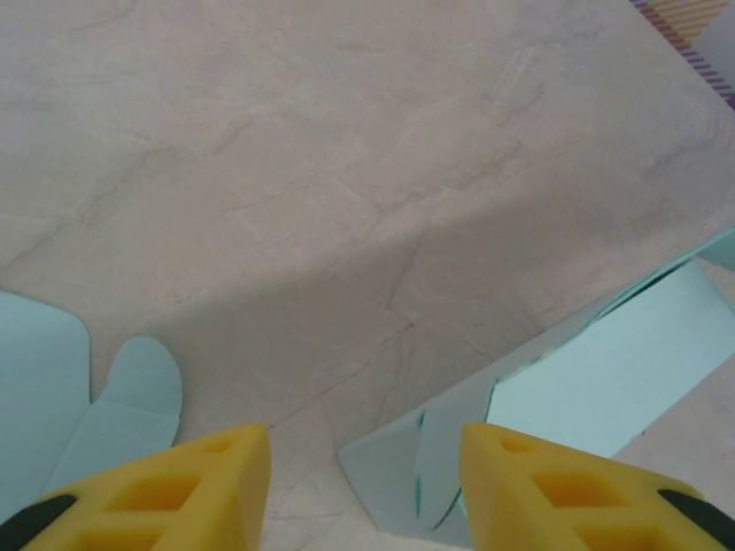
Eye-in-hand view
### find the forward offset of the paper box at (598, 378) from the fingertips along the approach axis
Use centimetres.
5.1 centimetres from the fingertips.

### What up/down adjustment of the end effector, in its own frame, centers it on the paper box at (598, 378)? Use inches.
Shift 0.9 inches down.

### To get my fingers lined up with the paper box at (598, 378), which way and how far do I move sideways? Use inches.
Around 3.1 inches right.

